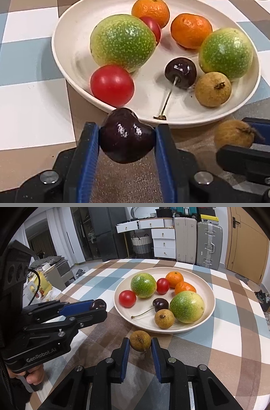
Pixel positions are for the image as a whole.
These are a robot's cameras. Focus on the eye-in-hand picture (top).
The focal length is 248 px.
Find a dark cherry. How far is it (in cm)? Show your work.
Position in the image: (126, 141)
Edges: (103, 121), (146, 155)
Size in pixels = √((146 − 103)² + (155 − 121)²) = 55 px
Physical size ≈ 2.6 cm
Distance from the camera = focal length × physical size / size in pixels = 248 × 2.6 / 55 = 11.7 cm
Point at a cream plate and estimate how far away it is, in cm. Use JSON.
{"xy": [69, 55], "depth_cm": 21.7}
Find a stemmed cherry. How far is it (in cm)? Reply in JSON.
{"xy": [180, 72], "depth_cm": 19.6}
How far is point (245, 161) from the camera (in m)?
0.123
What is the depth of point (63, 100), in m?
0.194
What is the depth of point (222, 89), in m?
0.179
